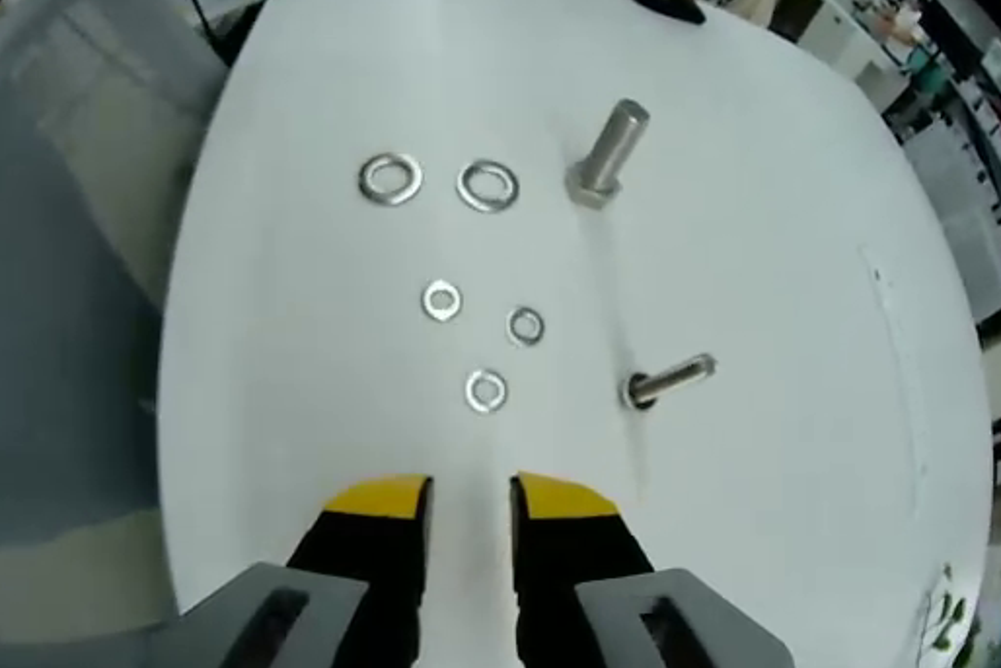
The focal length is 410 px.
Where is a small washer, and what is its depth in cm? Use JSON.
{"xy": [388, 160], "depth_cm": 22.5}
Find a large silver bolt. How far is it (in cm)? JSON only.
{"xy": [591, 180], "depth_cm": 21.6}
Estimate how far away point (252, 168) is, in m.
0.217
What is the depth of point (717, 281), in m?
0.218
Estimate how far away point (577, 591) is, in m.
0.057
